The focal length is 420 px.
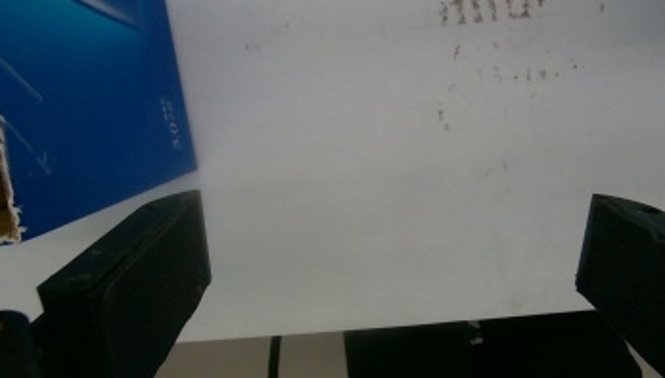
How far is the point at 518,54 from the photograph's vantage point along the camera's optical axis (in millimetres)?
282

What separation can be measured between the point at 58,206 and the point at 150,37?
0.439ft

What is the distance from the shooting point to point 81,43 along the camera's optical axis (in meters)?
0.192

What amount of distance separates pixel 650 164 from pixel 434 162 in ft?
0.521

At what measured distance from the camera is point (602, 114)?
287mm

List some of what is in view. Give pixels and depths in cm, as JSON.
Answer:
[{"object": "box", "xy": [66, 75], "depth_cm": 18.0}]

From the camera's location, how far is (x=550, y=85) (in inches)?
11.22

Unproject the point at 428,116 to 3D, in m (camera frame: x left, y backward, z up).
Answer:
(-0.069, -0.294, 0.052)

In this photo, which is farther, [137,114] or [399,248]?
[399,248]

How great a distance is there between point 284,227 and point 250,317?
80 mm

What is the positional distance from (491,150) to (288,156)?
0.148 m

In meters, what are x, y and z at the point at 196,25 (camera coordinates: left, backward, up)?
(0.094, -0.290, 0.113)

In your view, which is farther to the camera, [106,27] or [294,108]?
[294,108]

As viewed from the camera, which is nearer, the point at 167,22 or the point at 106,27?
the point at 106,27

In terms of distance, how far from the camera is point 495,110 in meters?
0.291

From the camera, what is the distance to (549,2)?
0.274m

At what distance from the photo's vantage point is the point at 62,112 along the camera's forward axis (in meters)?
0.175

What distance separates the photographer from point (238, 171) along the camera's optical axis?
310 millimetres
